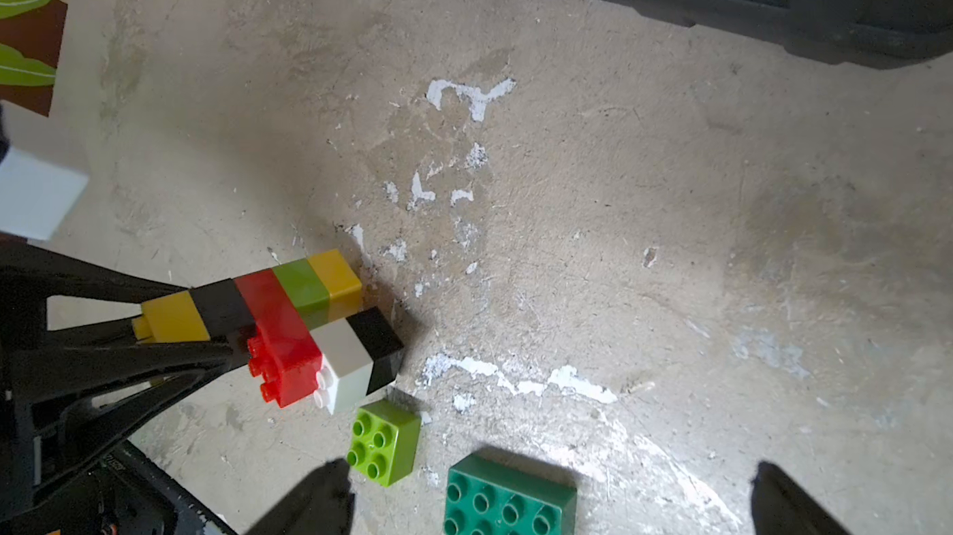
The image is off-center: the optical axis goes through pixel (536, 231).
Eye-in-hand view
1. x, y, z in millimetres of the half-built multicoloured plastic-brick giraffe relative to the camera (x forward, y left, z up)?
238, 112, -58
